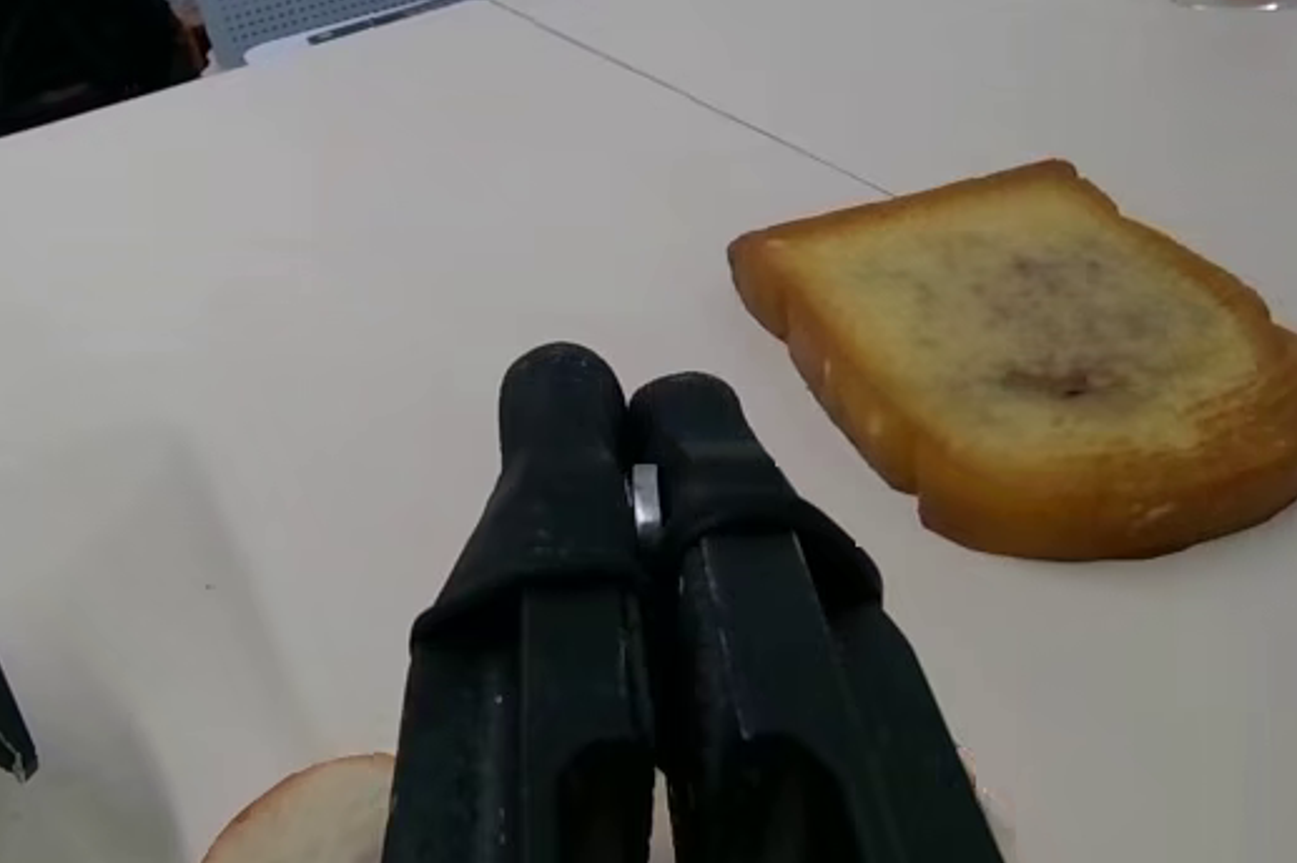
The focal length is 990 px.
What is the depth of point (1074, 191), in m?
0.29
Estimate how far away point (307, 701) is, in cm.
21.1
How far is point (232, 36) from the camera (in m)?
1.42
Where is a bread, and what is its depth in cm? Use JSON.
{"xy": [1039, 365], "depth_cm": 23.5}
